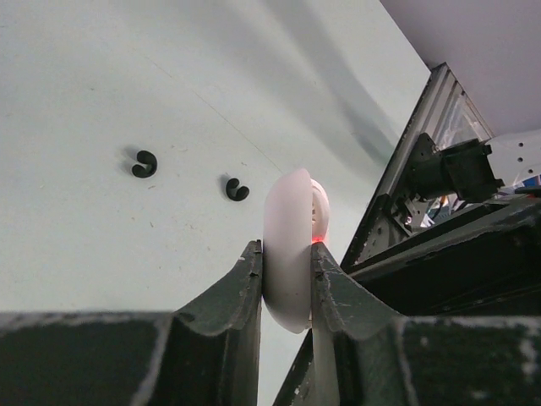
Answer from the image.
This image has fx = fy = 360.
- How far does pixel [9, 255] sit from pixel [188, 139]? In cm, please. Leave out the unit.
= 19.0
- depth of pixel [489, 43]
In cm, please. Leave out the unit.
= 66.1
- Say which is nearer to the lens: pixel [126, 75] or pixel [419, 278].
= pixel [419, 278]
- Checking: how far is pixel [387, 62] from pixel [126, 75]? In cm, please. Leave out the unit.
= 45.4
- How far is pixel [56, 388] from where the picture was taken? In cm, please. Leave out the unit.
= 3.2
